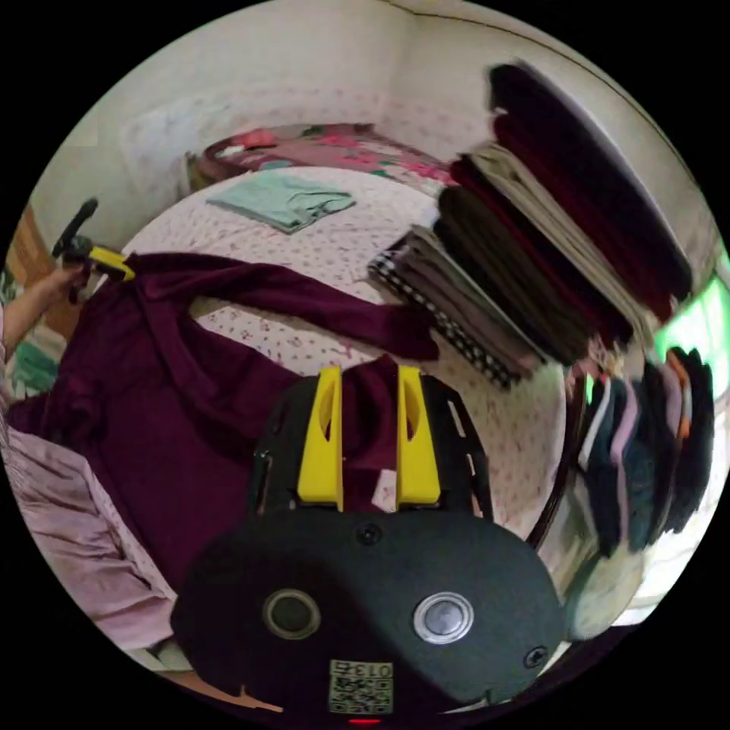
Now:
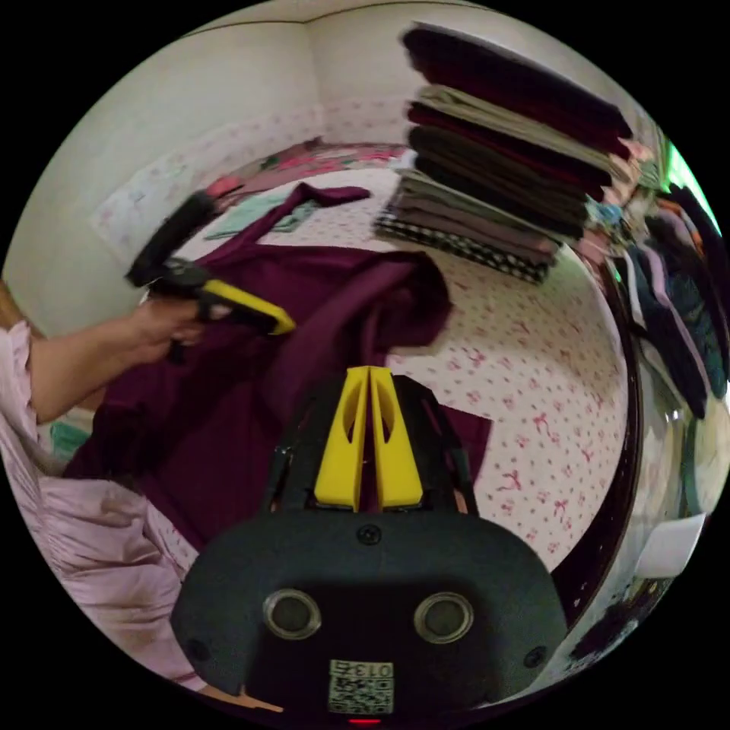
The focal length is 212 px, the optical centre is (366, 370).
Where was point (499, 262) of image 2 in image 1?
[476, 357]
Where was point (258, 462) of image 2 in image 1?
[187, 485]
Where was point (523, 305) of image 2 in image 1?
[478, 411]
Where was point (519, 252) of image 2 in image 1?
[500, 356]
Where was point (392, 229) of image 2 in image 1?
[387, 280]
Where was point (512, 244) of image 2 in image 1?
[495, 347]
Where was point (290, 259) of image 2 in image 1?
[270, 275]
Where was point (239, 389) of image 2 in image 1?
[182, 412]
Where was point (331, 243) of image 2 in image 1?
[320, 270]
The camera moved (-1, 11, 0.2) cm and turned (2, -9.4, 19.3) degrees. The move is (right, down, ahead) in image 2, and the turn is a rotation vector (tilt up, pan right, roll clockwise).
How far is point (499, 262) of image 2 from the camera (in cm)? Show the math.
In image 1: (476, 357)
Lens distortion: too large to triangulate
Depth by eye ≈ 31.4 cm
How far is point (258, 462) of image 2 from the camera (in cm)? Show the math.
In image 1: (187, 485)
Lens distortion: too large to triangulate
Depth by eye ≈ 20.9 cm
